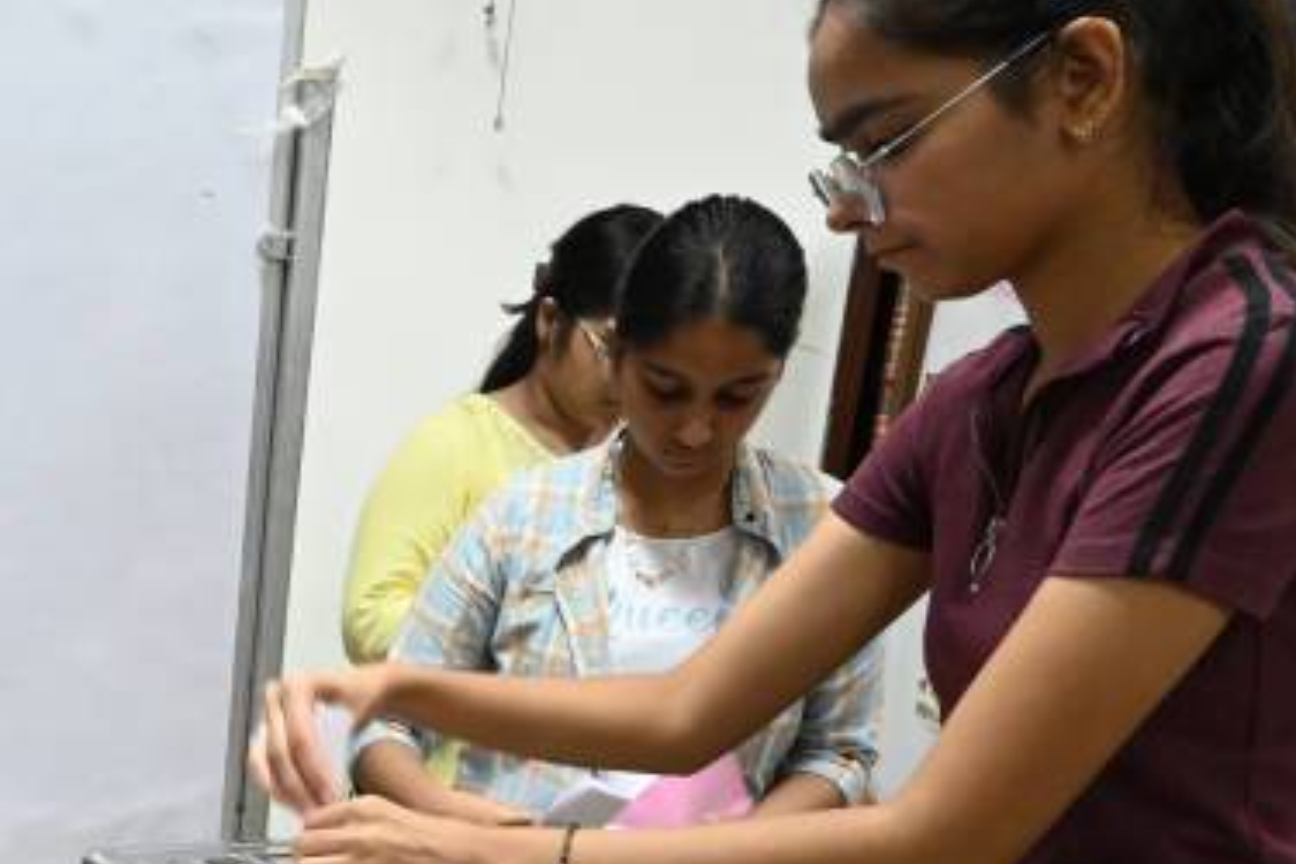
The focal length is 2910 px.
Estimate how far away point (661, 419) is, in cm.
202.4
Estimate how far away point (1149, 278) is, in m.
1.48
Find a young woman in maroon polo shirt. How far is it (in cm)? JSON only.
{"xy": [1055, 627], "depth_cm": 139.8}
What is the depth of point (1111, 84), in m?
1.43
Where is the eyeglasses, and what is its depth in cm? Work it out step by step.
Position in the image: (865, 167)
Opposite edges: (824, 205), (1052, 32)
Size in pixels = sqrt((1052 - 824)**2 + (205 - 32)**2) = 286 px
Real size ~ 14.7 cm
Distance from the camera = focal length * real size / size in pixels = 2910 * 14.7 / 286 = 149.6 cm
